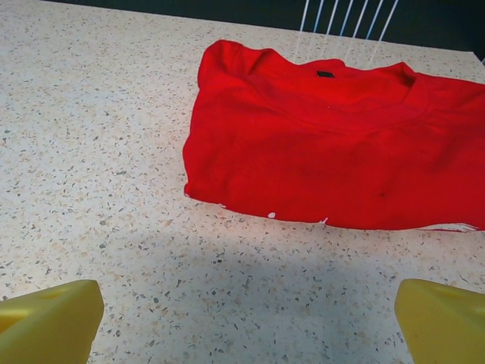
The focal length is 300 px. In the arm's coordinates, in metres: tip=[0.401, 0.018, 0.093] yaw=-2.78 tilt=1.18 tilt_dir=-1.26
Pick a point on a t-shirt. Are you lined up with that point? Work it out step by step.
T-shirt: pixel (333, 144)
Where the gripper would land, going straight down: (232, 353)
Gap right in the image ≈ 0.068 m
Gap up in the image ≈ 0.127 m
Image right, in the arm's axes = (cos(yaw), sin(yaw)) = (cos(-2.78), sin(-2.78)) = (-0.935, -0.354)
Image up, in the arm's axes = (-sin(yaw), cos(yaw)) = (0.354, -0.935)
Move = gap right * image right + gap up * image up = 0.068 * (-0.935, -0.354) + 0.127 * (0.354, -0.935) = (-0.019, -0.143) m
Target = tip + move = (0.401, 0.018) + (-0.019, -0.143) = (0.382, -0.125) m
Length of the move = sqrt((-0.019)^2 + (-0.143)^2) = 0.144 m
Lined up (within 0.02 m)? 0.144 >= 0.02, so no
